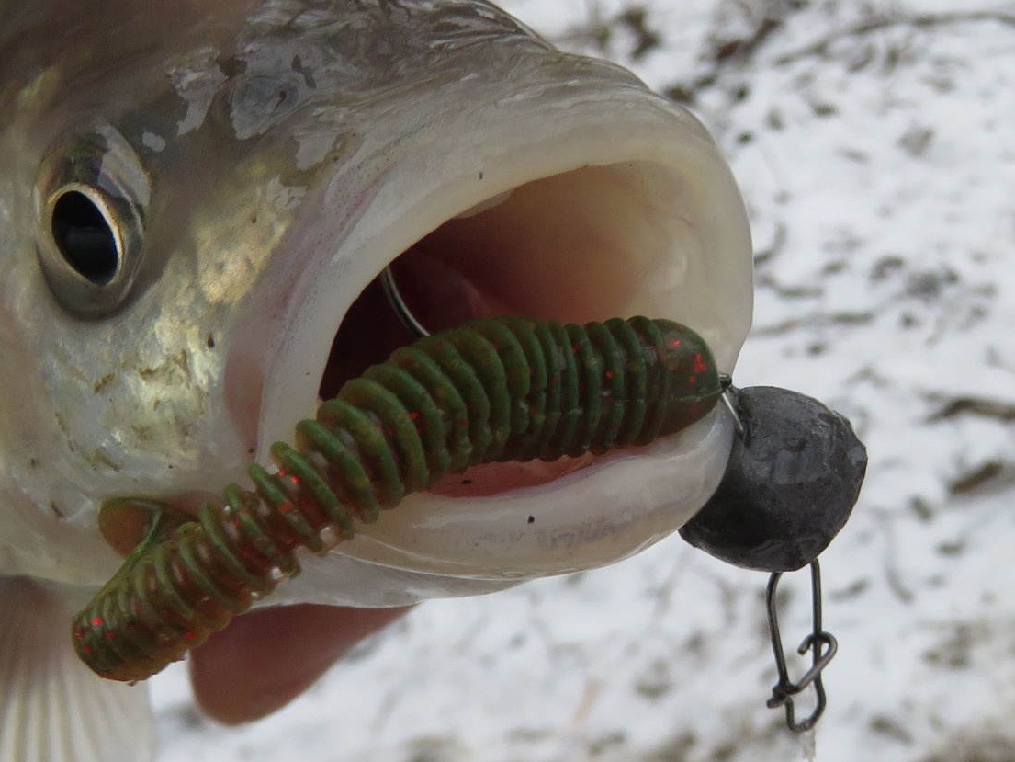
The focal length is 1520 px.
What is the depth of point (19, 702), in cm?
13.0
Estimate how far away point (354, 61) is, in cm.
9.1
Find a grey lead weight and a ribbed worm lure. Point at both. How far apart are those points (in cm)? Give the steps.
Grey lead weight: at (782, 483), depth ≈ 9.2 cm
Ribbed worm lure: at (389, 464), depth ≈ 7.7 cm
Offset across the image ≈ 2.4 cm
Depth offset = 9.2 - 7.7 = 1.5 cm
Distance = √(offset across the image² + depth offset²) = √(2.4² + 1.5²) = 2.8 cm
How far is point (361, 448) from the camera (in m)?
0.08
